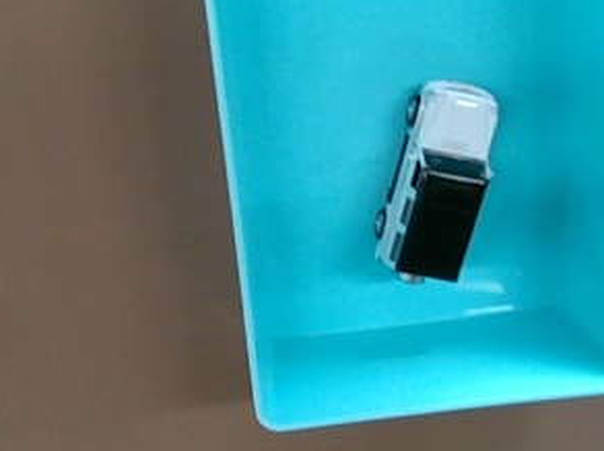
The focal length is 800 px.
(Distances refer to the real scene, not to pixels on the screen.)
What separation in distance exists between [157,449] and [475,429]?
0.790ft

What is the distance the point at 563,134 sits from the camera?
562 mm

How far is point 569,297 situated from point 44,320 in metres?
0.37

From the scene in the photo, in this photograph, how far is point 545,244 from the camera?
0.59 metres

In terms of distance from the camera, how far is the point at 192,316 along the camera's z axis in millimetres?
570

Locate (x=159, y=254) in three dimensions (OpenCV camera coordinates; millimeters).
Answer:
(-100, 20, 551)

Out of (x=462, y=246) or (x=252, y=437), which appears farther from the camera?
(x=252, y=437)

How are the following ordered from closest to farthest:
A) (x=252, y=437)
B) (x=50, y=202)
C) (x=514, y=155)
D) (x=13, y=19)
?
1. (x=13, y=19)
2. (x=50, y=202)
3. (x=514, y=155)
4. (x=252, y=437)

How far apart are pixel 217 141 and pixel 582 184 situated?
244 millimetres

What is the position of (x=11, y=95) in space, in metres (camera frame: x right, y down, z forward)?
(-0.191, -0.085, 0.502)

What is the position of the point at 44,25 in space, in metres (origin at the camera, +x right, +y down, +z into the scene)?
(-0.165, -0.128, 0.491)

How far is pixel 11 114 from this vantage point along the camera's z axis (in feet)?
1.66

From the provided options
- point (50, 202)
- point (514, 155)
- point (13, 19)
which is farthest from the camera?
point (514, 155)

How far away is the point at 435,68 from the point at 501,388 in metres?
0.21

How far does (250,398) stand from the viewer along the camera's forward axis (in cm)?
59.8

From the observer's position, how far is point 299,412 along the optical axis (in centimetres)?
50.5

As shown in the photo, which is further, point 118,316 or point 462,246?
point 118,316

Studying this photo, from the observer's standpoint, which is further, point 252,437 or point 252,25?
point 252,437

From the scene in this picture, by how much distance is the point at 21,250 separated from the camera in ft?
1.76

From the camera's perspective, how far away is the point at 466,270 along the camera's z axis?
0.59 metres

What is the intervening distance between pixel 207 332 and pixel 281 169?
0.13 m

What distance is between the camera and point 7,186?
0.52 m

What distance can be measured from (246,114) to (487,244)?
195mm
